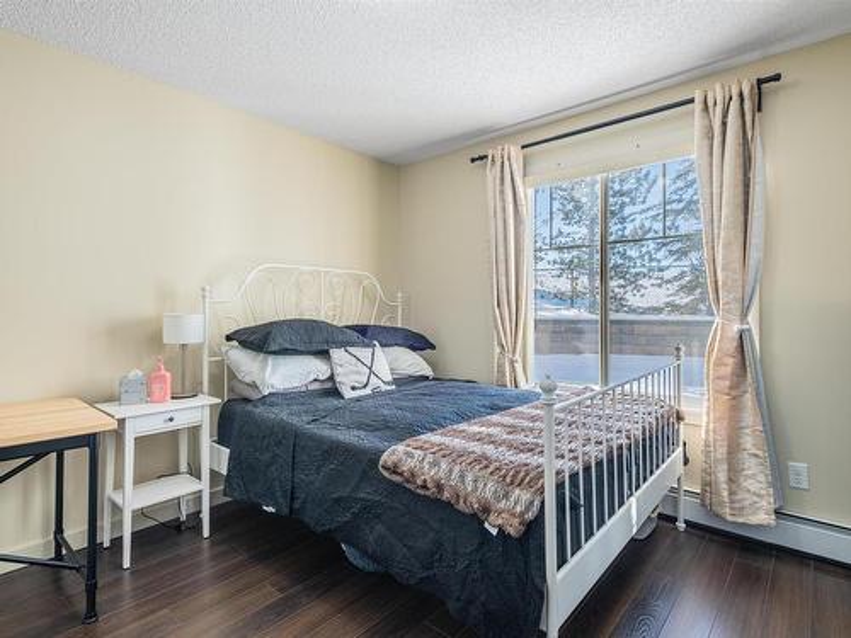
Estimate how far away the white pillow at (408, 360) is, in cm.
328.1
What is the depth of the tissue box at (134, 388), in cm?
230.5
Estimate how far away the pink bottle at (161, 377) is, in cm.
237.9
